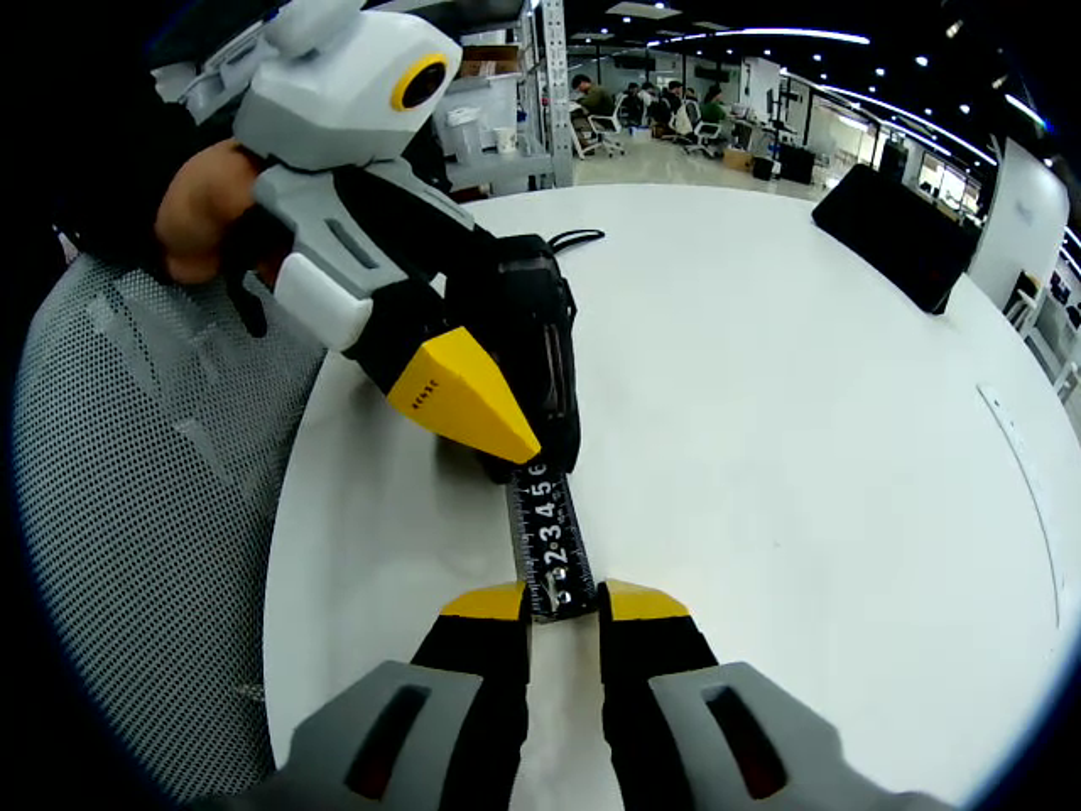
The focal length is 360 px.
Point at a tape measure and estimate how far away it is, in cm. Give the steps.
Location: (549, 549)
Edges: (516, 550), (580, 534)
Size in the image = sqrt((580 - 516)**2 + (550 - 534)**2) = 66 px
True size ~ 2.3 cm
Depth = focal length * true size / size in the image = 360 * 2.3 / 66 = 12.5 cm
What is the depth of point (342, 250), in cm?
8.7
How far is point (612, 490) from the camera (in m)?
0.151
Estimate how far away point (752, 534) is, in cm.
13.1
